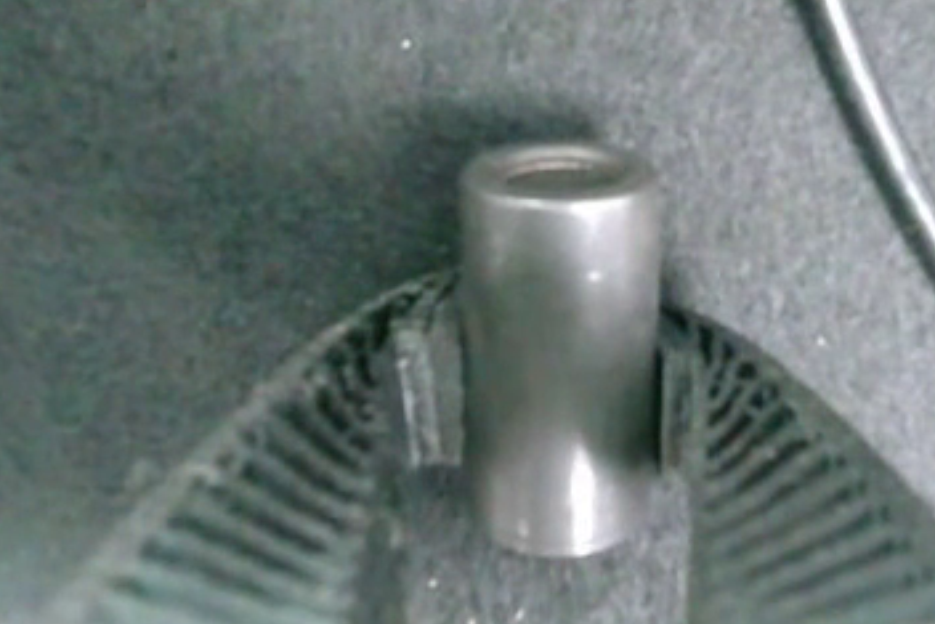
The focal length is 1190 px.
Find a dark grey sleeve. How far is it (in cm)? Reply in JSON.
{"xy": [559, 298], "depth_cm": 10.8}
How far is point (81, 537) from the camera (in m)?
0.13
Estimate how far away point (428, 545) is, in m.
0.13
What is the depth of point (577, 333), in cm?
10.9
